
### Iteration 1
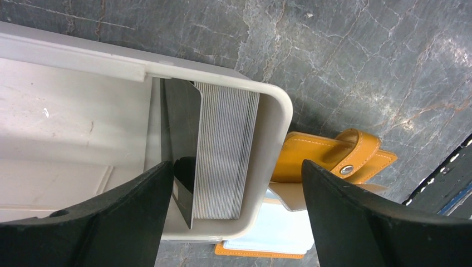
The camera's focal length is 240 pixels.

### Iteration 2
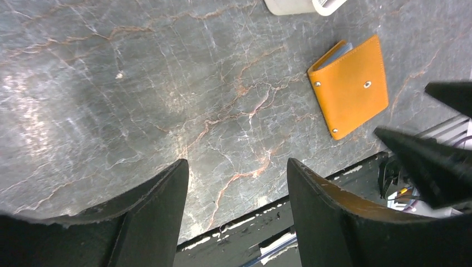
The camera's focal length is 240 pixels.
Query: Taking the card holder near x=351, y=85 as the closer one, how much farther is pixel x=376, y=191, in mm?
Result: About 136 mm.
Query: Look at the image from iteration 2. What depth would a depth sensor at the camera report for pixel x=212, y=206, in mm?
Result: Somewhere near 241 mm.
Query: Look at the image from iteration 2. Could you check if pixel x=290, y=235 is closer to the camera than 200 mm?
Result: no
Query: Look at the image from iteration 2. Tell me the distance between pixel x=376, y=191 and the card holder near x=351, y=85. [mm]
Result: Around 233 mm.
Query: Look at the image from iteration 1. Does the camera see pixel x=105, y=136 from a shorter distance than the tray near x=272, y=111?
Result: no
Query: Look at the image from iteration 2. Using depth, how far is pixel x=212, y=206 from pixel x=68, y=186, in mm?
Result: That's roughly 124 mm.
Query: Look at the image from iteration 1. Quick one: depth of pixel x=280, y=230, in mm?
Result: Depth: 229 mm.
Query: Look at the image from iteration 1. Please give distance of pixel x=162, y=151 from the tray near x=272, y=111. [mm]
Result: Roughly 94 mm.
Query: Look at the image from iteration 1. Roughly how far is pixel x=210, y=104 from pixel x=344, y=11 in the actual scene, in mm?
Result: Around 121 mm, point to point.
